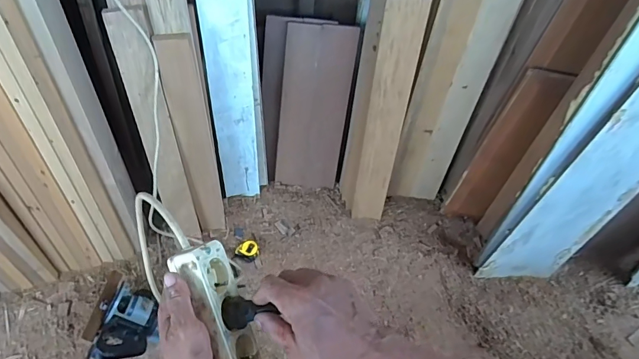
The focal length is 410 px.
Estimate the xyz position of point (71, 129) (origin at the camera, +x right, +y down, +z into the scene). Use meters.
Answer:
(-0.611, -0.122, 0.955)

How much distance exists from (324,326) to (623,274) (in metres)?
1.594

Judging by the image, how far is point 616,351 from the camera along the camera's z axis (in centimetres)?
144.1

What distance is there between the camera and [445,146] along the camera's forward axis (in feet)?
4.525

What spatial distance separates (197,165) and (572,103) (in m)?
0.995

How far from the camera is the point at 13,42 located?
0.792 meters

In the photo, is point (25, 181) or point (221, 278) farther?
point (25, 181)

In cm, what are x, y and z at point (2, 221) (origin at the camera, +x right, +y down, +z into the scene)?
(-89.9, 11.9, 107.5)

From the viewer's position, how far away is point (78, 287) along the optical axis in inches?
50.73

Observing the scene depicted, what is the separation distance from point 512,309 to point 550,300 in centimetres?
14.4

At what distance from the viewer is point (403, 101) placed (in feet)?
3.719

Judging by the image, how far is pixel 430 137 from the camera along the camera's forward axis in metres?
1.349

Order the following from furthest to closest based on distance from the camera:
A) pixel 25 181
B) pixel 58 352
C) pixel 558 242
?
pixel 558 242
pixel 58 352
pixel 25 181

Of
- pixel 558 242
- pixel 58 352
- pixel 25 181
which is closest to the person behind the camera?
pixel 25 181

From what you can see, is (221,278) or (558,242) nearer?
(221,278)

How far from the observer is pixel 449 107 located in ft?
4.136

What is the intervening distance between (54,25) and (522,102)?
1.200m

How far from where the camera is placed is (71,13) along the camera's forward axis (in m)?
1.081

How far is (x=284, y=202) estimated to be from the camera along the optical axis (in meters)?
1.511

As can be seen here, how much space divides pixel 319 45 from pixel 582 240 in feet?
3.431

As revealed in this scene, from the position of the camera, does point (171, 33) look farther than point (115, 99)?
No

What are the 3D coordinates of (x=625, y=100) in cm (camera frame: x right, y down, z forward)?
(67.5, -17.6, 98.2)

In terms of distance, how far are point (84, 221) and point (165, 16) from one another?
65.9 centimetres
